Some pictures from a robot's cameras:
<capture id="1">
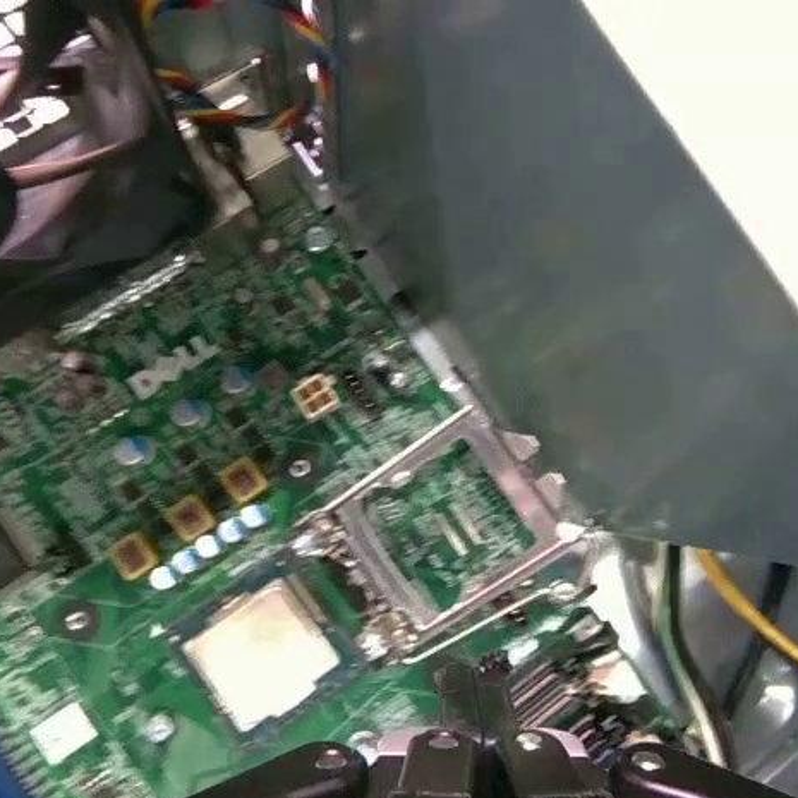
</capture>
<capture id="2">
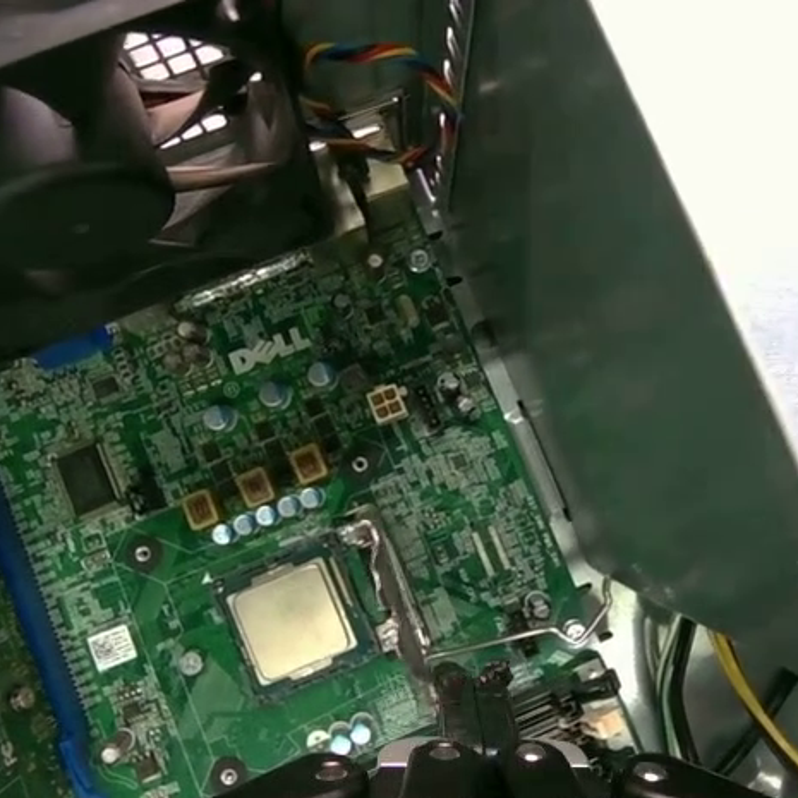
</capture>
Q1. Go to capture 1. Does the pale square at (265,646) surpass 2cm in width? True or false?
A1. true

